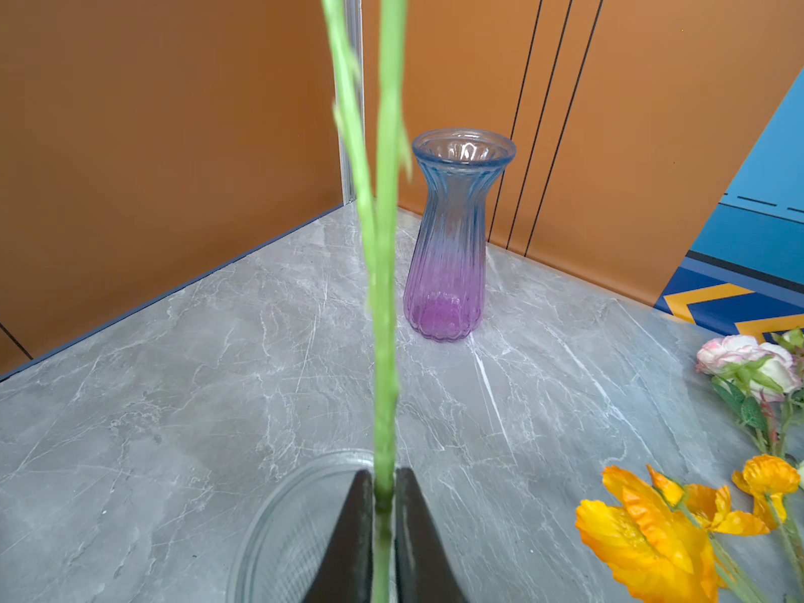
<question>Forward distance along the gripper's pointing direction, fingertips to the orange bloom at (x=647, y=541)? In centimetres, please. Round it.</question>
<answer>It's 4 cm.</answer>
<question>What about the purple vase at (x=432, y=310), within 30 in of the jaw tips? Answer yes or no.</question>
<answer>yes</answer>
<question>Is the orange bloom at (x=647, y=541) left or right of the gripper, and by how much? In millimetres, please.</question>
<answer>From here, 141 mm right.</answer>
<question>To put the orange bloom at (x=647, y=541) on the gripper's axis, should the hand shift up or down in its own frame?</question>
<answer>It's down.</answer>
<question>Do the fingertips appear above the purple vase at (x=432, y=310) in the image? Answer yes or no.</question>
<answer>No.</answer>
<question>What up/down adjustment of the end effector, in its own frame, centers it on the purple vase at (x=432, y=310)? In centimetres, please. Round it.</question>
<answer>The gripper should go 12 cm down.</answer>
